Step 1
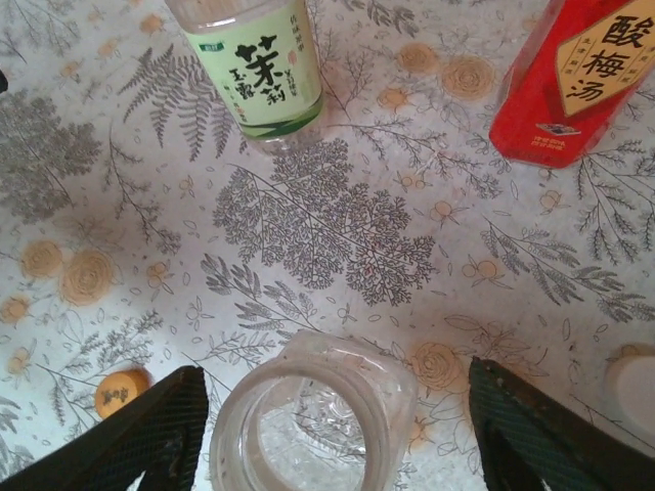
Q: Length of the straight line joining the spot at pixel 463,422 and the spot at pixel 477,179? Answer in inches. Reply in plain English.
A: It's about 5.9 inches.
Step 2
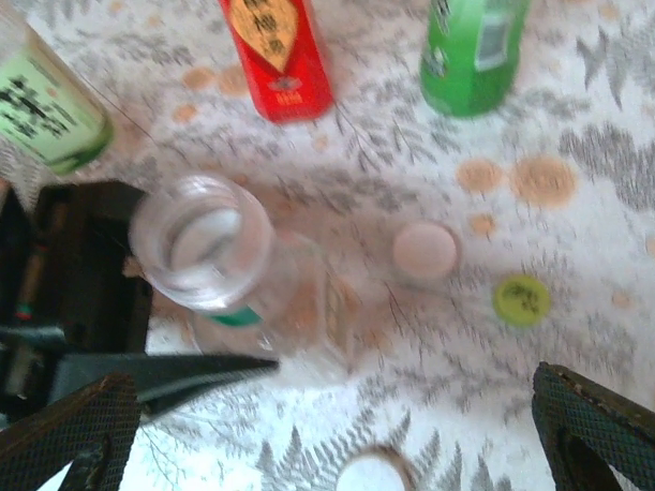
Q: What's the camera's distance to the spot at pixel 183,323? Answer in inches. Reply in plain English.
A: Approximately 11.0 inches.
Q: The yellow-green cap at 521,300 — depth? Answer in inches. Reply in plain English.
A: About 9.5 inches.
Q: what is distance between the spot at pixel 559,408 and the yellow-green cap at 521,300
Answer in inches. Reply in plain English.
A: 6.7 inches
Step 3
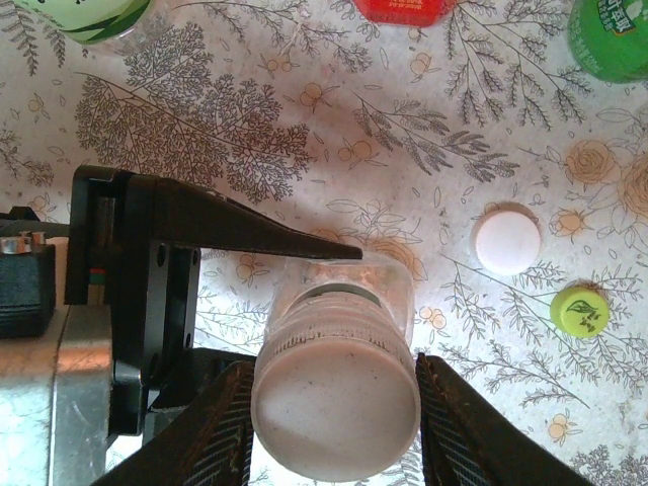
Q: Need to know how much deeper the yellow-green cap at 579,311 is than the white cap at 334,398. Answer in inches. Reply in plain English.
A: 5.9 inches behind.
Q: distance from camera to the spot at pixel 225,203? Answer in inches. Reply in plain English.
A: Approximately 5.4 inches.
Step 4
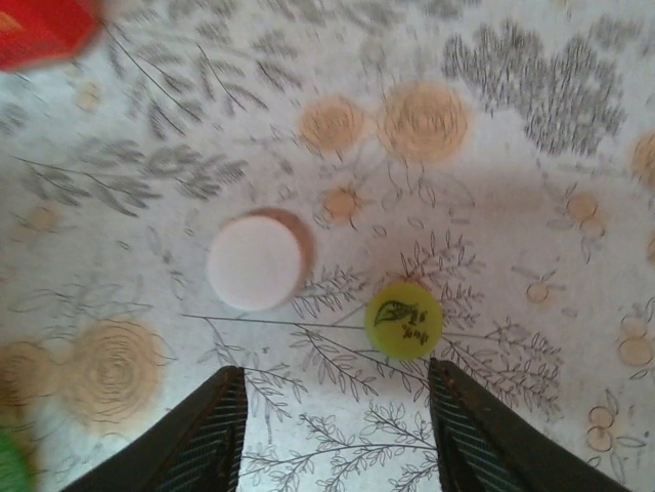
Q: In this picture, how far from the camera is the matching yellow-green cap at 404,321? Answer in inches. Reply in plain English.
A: Somewhere near 6.0 inches.
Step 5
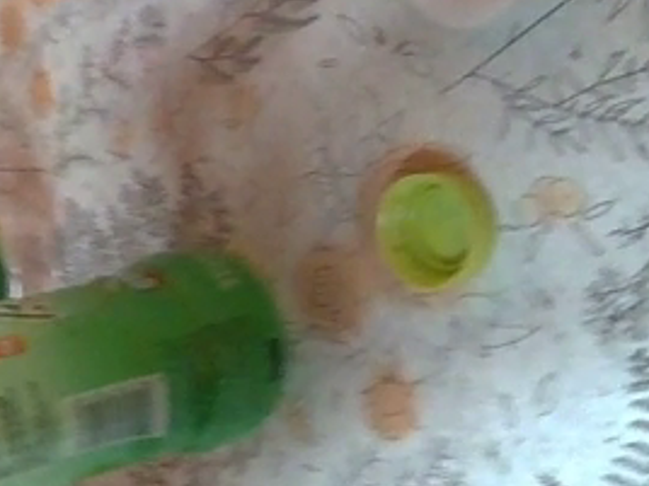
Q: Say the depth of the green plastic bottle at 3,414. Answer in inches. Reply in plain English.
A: Somewhere near 9.6 inches.
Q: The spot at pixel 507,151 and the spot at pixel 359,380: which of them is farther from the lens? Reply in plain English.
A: The more distant is the spot at pixel 359,380.
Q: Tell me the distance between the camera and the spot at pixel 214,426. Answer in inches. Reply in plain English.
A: Close to 11.6 inches.
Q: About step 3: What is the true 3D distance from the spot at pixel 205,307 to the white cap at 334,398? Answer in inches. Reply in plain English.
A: My estimate is 7.5 inches.
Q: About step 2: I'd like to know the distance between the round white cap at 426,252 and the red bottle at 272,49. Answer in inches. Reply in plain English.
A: I'd say 6.4 inches.
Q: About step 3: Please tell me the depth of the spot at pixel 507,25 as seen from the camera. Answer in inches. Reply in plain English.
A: It's 9.3 inches away.
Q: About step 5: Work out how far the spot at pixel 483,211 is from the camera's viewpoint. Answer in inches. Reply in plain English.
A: Depth: 9.8 inches.
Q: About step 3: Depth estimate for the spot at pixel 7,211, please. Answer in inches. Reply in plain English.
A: The depth is 10.2 inches.
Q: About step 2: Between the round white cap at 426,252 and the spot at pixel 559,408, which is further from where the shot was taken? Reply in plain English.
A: The round white cap at 426,252, I'd say.
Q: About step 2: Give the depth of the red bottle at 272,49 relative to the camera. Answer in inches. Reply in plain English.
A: 10.4 inches, roughly.
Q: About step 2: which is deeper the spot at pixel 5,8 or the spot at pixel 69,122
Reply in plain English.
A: The spot at pixel 69,122 is farther.
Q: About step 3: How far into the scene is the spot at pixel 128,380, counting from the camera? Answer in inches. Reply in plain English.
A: The spot at pixel 128,380 sits about 5.2 inches away.
